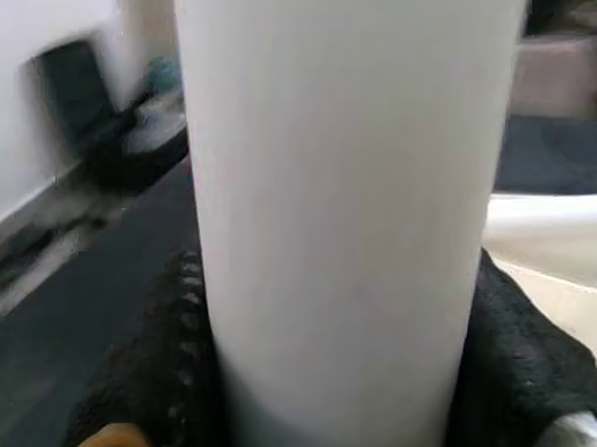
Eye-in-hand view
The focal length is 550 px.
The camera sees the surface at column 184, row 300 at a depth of 0.070 m.
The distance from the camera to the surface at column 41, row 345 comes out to 0.312 m.
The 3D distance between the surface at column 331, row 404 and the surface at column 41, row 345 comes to 0.301 m.
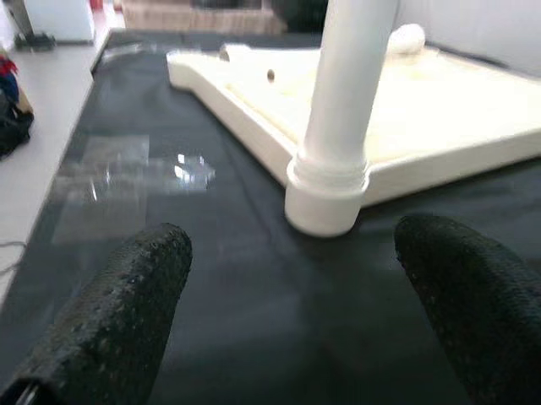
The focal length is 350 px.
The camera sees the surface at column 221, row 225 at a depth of 0.241 m.
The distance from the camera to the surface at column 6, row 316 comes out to 0.167 m.
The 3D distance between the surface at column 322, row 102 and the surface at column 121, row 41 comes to 0.627 m.
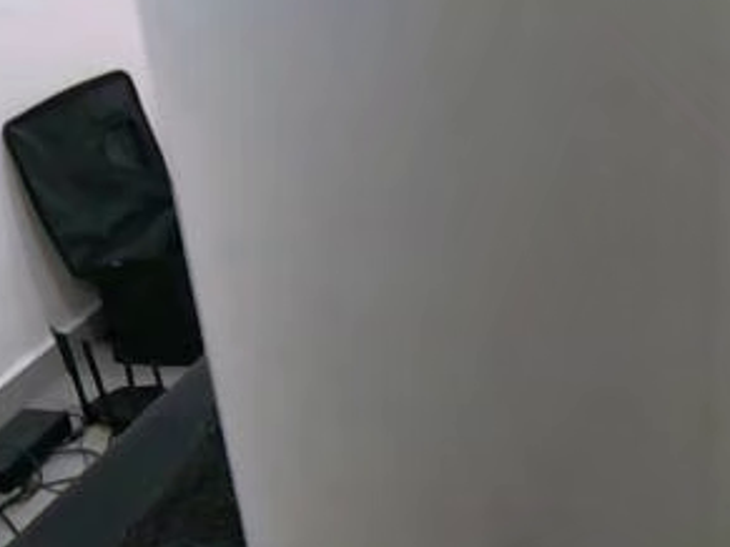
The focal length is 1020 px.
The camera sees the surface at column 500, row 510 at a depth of 0.061 m.
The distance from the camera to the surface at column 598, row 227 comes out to 0.053 m.
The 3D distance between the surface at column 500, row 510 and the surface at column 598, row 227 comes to 0.019 m.
